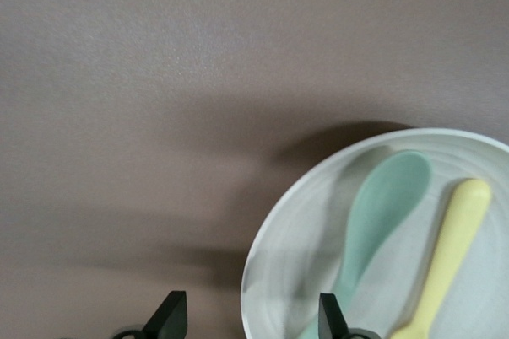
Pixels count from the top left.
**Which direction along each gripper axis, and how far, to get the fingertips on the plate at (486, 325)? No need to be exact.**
The plate at (486, 325) is 0.16 m right, 0.04 m down and 0.06 m forward.

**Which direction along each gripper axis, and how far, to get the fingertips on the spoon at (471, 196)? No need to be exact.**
The spoon at (471, 196) is 0.13 m right, 0.06 m up and 0.04 m forward.

